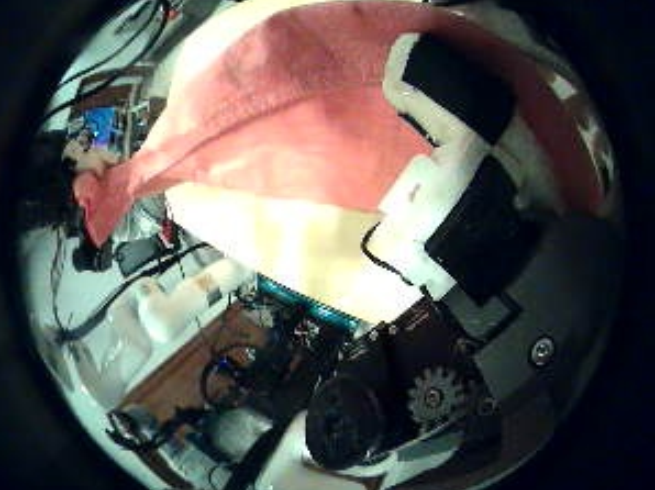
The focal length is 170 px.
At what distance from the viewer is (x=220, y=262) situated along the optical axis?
40.8cm

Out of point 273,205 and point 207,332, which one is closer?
point 273,205

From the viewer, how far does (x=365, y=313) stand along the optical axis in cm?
32.3

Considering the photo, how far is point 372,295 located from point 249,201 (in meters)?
0.308

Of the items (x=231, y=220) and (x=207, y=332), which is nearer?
(x=231, y=220)

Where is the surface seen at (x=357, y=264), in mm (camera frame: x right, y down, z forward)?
(52, 34, 285)

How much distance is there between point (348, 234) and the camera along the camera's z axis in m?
0.268

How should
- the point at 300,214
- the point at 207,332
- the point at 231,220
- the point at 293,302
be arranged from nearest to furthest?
the point at 300,214, the point at 231,220, the point at 293,302, the point at 207,332

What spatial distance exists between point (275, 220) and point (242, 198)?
0.313ft

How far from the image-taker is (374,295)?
29.7 cm

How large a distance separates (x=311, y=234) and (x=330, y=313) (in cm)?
24.2

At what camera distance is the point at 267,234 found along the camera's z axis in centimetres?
33.2

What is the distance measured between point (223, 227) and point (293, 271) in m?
0.225

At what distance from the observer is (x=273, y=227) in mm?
318

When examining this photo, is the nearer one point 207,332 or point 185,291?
point 185,291

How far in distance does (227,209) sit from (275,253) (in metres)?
0.164

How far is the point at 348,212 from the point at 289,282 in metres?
0.213

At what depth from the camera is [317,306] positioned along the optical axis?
1.412ft

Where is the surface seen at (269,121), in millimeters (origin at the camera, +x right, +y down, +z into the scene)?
(-80, -171, 186)

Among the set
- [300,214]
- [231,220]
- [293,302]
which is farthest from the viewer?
[293,302]

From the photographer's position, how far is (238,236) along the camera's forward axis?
0.369m

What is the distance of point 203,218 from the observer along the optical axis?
405mm

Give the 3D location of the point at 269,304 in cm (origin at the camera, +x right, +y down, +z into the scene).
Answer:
(-19.9, 20.7, 53.7)
